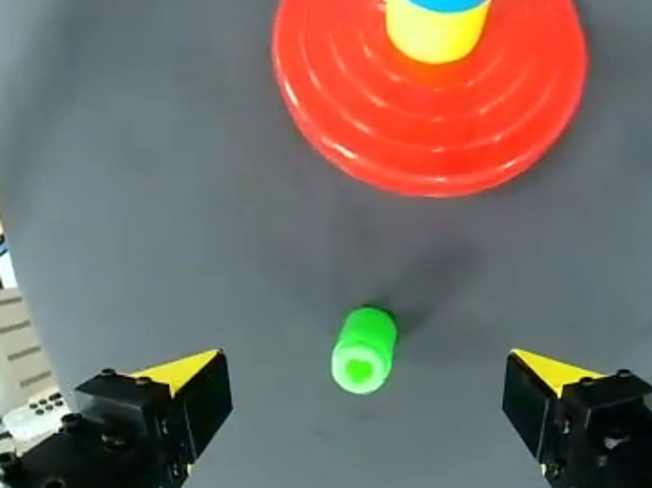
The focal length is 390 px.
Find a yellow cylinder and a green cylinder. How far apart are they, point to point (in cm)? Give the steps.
Yellow cylinder: at (428, 35), depth ≈ 15.0 cm
Green cylinder: at (359, 363), depth ≈ 14.6 cm
Gap across the image ≈ 13.9 cm
Depth gap = 15.0 - 14.6 = 0.4 cm
Total distance = √(gap across the image² + depth gap²) = √(13.9² + 0.4²) = 13.9 cm
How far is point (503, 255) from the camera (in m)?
0.19
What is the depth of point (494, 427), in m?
0.19
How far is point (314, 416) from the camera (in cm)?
19.9
